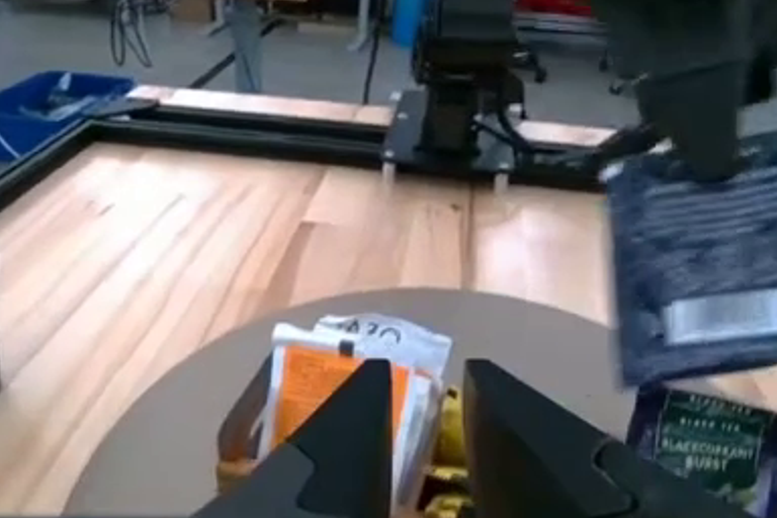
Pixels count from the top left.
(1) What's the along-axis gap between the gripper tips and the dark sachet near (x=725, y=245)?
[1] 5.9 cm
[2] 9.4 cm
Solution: 2
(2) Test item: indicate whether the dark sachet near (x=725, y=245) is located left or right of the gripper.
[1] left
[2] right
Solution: 2
